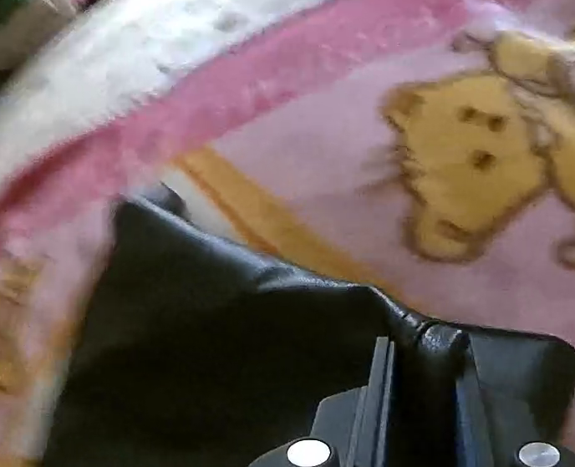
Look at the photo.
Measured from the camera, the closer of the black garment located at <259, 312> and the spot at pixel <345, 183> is the black garment located at <259, 312>.
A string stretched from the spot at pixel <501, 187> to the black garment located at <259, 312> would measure 6.6 inches.
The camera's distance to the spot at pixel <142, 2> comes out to 48.6 inches.
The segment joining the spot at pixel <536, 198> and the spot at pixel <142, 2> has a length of 50.1 inches.
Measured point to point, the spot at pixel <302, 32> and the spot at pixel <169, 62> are 11.9 inches apart.
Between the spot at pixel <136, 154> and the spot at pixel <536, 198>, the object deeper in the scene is the spot at pixel <136, 154>.
